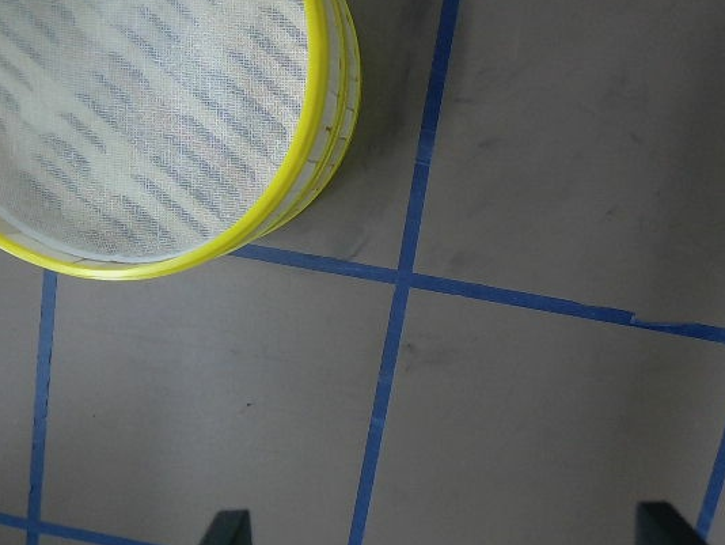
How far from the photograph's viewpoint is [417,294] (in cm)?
42.3

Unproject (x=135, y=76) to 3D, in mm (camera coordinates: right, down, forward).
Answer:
(-118, -102, 334)

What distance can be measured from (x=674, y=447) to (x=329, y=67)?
1.110ft

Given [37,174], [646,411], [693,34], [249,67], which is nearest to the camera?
[249,67]

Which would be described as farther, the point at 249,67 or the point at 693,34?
the point at 693,34

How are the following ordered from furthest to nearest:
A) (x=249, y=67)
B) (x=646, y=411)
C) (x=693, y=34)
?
(x=646, y=411) > (x=693, y=34) > (x=249, y=67)

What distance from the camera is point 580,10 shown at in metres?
0.38

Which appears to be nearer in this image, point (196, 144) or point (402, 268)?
point (196, 144)

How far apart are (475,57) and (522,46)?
0.03 meters

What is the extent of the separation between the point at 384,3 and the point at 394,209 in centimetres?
12.8

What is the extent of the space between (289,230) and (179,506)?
0.23 m

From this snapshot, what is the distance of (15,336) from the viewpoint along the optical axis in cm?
46.4

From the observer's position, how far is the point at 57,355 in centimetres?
46.3

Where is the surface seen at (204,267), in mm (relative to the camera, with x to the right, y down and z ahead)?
(-108, -4, 438)

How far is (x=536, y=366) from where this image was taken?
0.42 m

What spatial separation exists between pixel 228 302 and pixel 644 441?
11.90 inches

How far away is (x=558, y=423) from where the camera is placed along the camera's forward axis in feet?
1.40

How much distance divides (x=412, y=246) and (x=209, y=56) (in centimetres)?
17.1

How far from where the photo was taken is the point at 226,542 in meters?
0.13

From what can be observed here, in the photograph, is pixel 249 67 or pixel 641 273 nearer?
pixel 249 67

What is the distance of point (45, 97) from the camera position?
341 millimetres

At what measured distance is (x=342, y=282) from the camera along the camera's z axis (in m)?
0.43

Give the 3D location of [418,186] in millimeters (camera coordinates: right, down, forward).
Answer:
(37, -56, 410)
